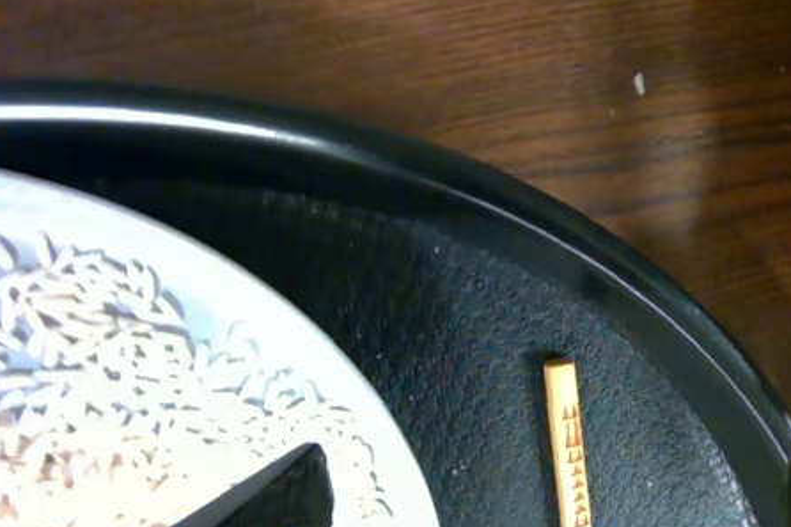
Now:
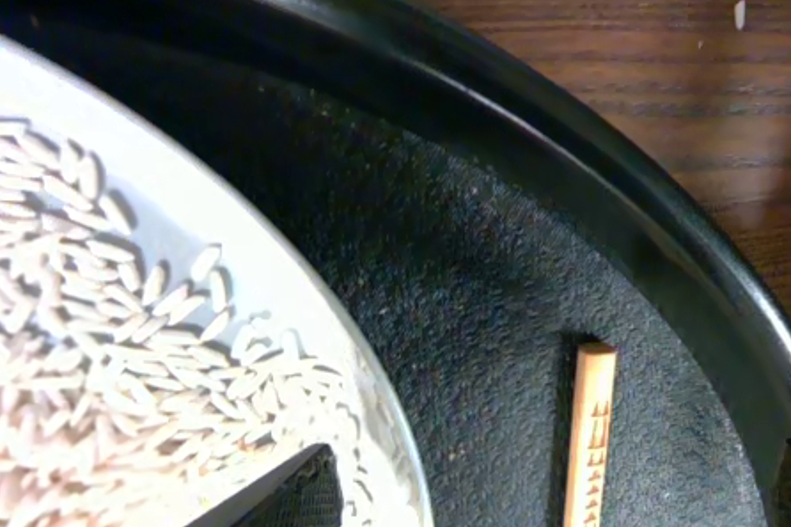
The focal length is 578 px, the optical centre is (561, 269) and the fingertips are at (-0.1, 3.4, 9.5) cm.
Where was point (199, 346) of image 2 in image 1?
[240, 403]
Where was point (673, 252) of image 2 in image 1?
[609, 276]
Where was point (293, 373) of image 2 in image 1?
[314, 415]
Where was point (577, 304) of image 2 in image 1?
[536, 328]
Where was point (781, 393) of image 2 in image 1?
[733, 386]
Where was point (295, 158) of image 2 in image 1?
[296, 247]
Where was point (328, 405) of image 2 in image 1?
[346, 438]
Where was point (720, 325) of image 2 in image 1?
[666, 334]
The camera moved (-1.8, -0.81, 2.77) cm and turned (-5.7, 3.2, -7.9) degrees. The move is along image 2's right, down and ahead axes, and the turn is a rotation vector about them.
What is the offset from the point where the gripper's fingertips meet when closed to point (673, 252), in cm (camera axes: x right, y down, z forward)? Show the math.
In image 1: (609, 276)
Lens distortion: small
Without the rotation = (609, 276) rotated by (5.7, -3.2, 7.9) degrees = (579, 223)
Parallax in x = 579 - 673 = -94 px
Pixels from centre = 579 - 561 = 18 px
Depth = (focal length * move right - pixels from centre * move ahead) / parallax = (578 * (-1.8) - 18 * 2.77) / (-94) = (-1040.4 - 49.86) / (-94) = -1090.26 / (-94) = 11.6 cm
Right of the camera = (x - centre x) * depth / focal length = (673 - 561) * 11.6 / 578 = 2.2 cm
Down from the camera = (y - centre y) * depth / focal length = (252 - 269) * 11.6 / 578 = -0.3 cm
Offset = (right, down, depth) - fingertips = (2.2, -0.3, 11.6) - (-0.1, 3.4, 9.5) = (2.3, -3.7, 2.1) cm
Between the fingers? no
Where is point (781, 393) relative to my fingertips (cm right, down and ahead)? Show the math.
In image 1: (733, 386)
Lens distortion: small
Without the rotation = (733, 386) rotated by (5.7, -3.2, 7.9) degrees = (683, 346)
Parallax in x = 683 - 781 = -98 px
Pixels from centre = 683 - 561 = 122 px
Depth = (focal length * move right - pixels from centre * move ahead) / parallax = (578 * (-1.8) - 122 * 2.77) / (-98) = (-1040.4 - 337.94) / (-98) = -1378.34 / (-98) = 14.1 cm
Right of the camera = (x - centre x) * depth / focal length = (781 - 561) * 14.1 / 578 = 5.4 cm
Down from the camera = (y - centre y) * depth / focal length = (393 - 269) * 14.1 / 578 = 3.0 cm
Offset = (right, down, depth) - fingertips = (5.4, 3.0, 14.1) - (-0.1, 3.4, 9.5) = (5.5, -0.4, 4.6) cm
Between the fingers? no
